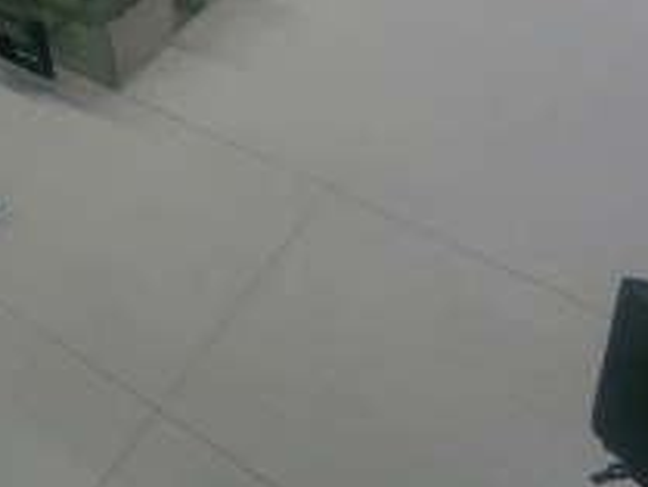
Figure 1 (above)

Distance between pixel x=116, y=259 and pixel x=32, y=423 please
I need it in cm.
6 cm
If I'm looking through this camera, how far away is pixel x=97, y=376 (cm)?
18 cm
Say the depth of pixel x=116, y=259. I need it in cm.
21 cm
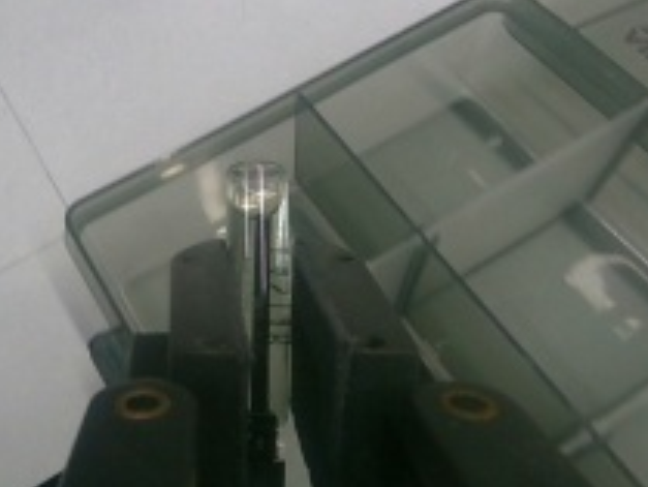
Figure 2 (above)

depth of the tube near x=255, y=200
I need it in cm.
9 cm
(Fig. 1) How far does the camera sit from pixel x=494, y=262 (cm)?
22 cm
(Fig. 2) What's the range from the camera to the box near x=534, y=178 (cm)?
16 cm
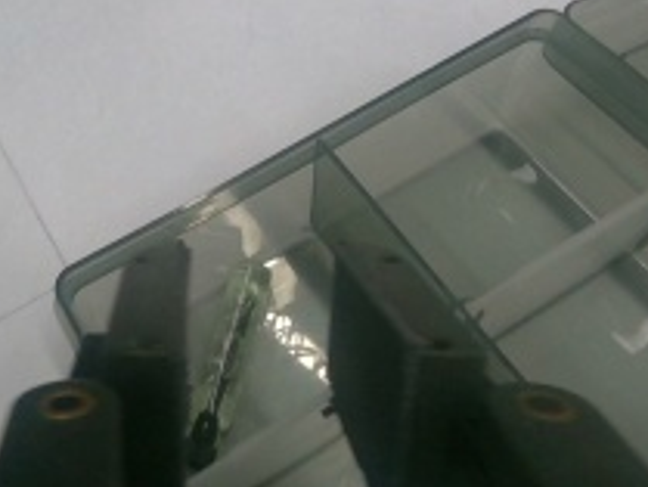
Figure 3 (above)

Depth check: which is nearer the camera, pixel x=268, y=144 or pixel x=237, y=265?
Pixel x=237, y=265
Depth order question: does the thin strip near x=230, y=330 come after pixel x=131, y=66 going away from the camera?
Nope
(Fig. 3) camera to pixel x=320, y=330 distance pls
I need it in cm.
17 cm
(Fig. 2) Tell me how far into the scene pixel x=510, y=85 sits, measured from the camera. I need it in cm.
22 cm
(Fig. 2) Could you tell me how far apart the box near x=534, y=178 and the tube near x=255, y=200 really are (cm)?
9 cm
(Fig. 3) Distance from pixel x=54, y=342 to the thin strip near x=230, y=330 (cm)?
5 cm
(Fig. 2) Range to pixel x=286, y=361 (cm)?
9 cm
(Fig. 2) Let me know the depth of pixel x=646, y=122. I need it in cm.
17 cm
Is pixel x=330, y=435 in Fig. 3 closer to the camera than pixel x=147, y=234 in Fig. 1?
Yep
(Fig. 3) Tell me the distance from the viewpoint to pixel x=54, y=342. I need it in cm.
16 cm
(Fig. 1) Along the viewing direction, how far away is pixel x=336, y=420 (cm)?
18 cm
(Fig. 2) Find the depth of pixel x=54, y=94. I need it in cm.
21 cm
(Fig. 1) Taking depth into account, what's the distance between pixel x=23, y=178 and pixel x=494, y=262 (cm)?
16 cm
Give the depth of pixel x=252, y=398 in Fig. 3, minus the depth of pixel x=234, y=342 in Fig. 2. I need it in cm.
8 cm
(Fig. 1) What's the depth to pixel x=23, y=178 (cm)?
22 cm
